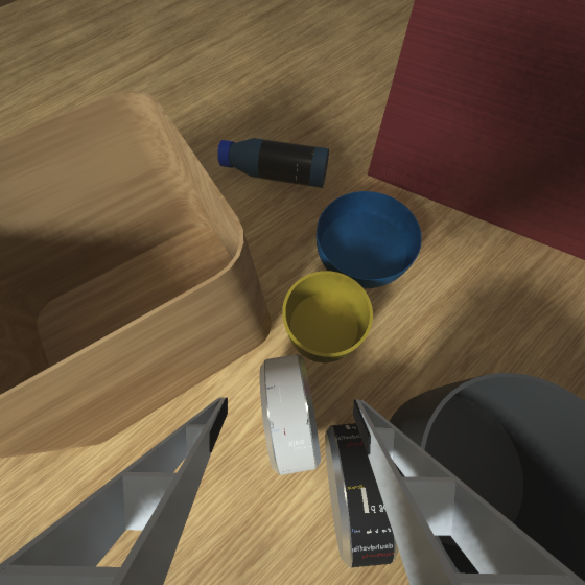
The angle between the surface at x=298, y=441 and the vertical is 61 deg.
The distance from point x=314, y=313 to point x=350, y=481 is 153mm.
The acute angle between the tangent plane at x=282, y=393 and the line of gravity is 75 deg.
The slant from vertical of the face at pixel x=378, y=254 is 90 deg.
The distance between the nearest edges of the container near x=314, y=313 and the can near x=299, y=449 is 5mm.
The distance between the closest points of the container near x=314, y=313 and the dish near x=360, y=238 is 10mm.
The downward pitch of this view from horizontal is 68 deg.
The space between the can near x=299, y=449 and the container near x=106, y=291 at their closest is 25mm.
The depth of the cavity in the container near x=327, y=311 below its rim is 43mm.
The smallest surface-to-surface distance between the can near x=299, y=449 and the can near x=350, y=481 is 7mm.
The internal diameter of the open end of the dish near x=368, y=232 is 104mm.
